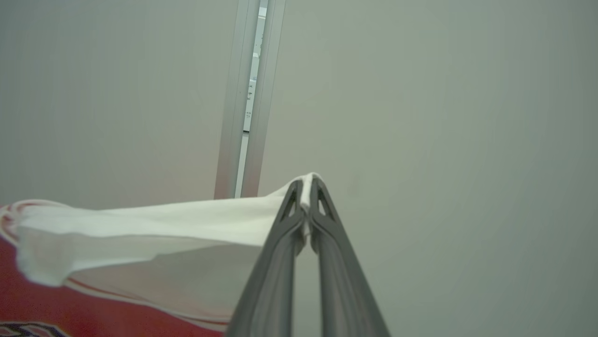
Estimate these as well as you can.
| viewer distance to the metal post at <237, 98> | 427 millimeters |
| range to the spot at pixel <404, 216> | 480 millimeters |
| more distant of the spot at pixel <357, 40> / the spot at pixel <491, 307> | The spot at pixel <491, 307> |
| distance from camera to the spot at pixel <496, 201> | 487 millimeters |
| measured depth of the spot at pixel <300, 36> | 413 millimeters |
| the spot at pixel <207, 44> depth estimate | 422 millimeters |
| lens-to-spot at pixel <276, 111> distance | 432 millimeters |
